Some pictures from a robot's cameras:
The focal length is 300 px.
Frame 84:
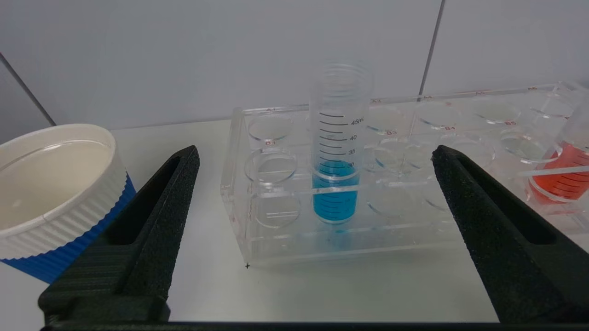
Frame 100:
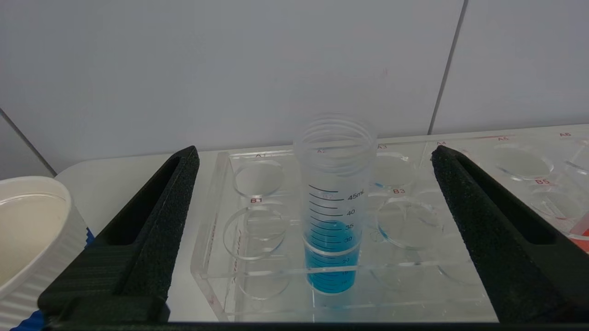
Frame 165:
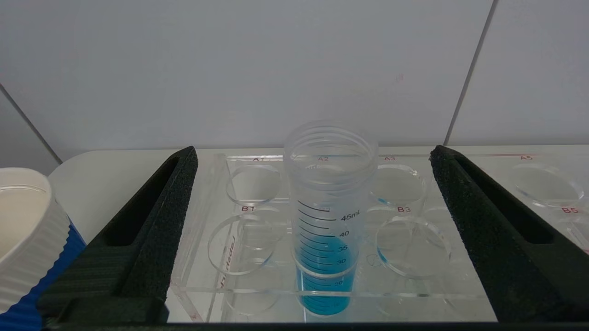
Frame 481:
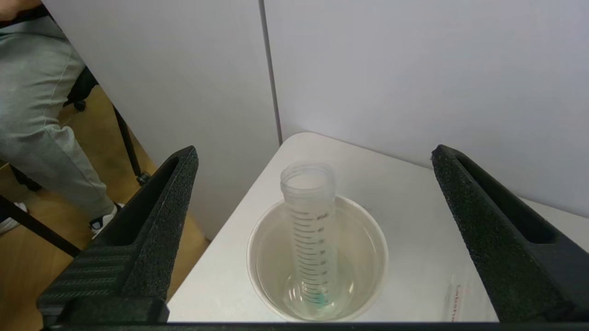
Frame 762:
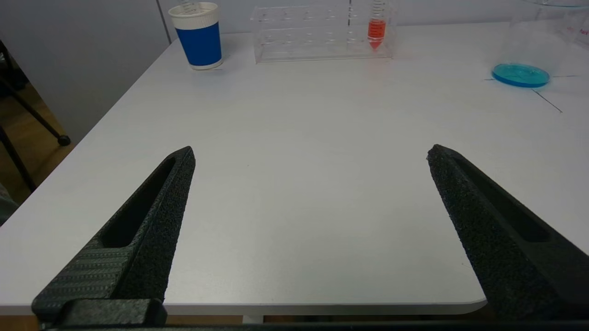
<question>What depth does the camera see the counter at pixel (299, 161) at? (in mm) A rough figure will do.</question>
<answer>318</answer>
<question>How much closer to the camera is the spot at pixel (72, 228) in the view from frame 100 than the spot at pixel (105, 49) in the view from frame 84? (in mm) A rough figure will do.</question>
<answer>138</answer>
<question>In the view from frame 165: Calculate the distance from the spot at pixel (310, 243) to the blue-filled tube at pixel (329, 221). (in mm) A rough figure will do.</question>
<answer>16</answer>
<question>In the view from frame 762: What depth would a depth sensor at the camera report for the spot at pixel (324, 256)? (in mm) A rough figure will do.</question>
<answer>232</answer>
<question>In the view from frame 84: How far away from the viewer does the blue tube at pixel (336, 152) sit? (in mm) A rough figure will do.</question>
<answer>146</answer>
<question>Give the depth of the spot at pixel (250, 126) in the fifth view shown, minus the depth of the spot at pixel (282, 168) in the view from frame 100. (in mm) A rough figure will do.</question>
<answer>109</answer>
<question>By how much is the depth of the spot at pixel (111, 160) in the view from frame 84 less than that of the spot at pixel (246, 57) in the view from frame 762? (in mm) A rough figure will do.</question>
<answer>398</answer>
